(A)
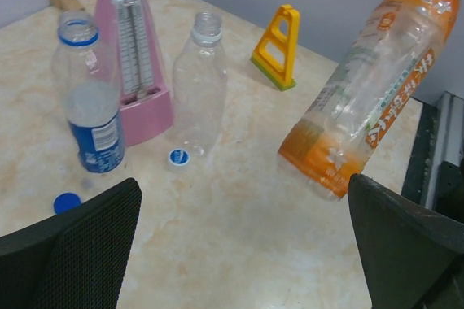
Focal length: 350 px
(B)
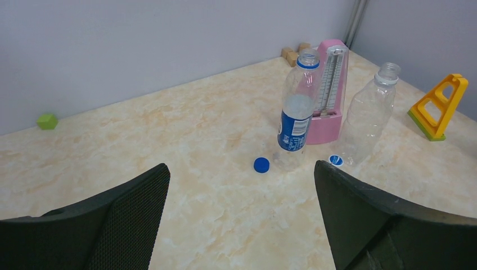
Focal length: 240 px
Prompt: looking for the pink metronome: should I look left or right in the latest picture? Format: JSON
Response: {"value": "right"}

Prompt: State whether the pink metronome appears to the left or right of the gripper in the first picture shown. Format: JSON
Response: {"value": "left"}

